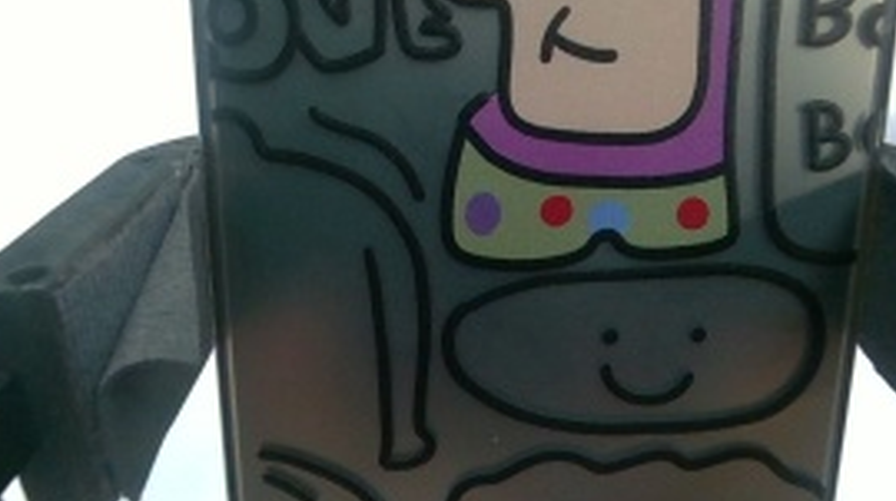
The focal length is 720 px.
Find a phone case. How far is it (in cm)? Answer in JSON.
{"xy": [539, 237], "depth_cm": 7.8}
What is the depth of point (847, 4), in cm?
7.6
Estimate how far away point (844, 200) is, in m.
0.081
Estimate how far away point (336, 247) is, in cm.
7.8
